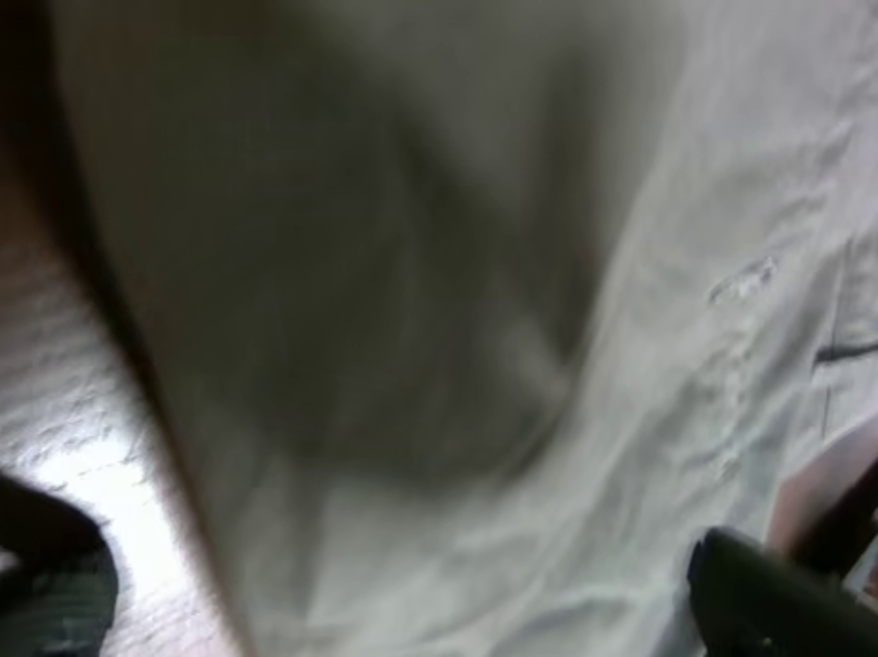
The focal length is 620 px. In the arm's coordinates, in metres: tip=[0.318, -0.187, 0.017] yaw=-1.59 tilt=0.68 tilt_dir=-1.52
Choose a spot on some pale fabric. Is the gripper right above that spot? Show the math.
Pale fabric: at (505, 229)
Going straight down, the gripper lands at: (310, 483)
Error right in the picture ≈ 0.048 m
Error up in the picture ≈ 0.040 m
Picture right, in the arm's axes = (cos(yaw), sin(yaw)) = (cos(-1.59), sin(-1.59)) = (-0.019, -1.000)
Picture up, in the arm's axes = (-sin(yaw), cos(yaw)) = (1.000, -0.019)
Move = error right × picture right + error up × picture up = 0.048 × (-0.019, -1.000) + 0.040 × (1.000, -0.019) = (0.039, -0.049) m
New position = tip + move = (0.318, -0.187) + (0.039, -0.049) = (0.357, -0.236) m
Distance to move = √(0.039² + (-0.049)²) = 0.063 m
Lined up (within 0.02 m)? 0.063 ≥ 0.02, so no
